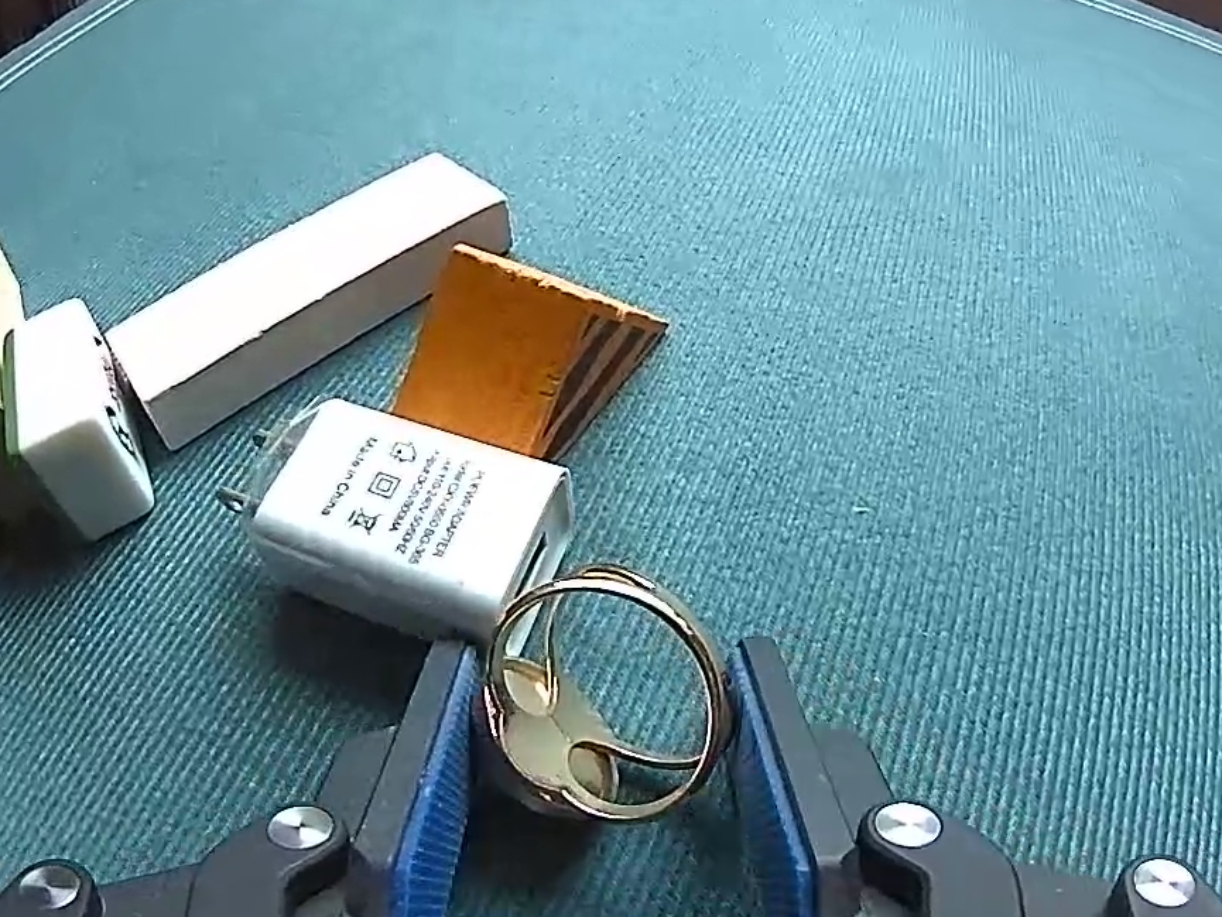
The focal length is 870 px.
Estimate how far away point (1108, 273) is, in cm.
19.8
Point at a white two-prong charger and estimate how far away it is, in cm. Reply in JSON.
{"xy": [416, 523], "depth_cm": 12.4}
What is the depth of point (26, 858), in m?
0.106
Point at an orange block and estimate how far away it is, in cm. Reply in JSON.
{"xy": [514, 353], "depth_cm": 14.8}
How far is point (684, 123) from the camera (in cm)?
23.9
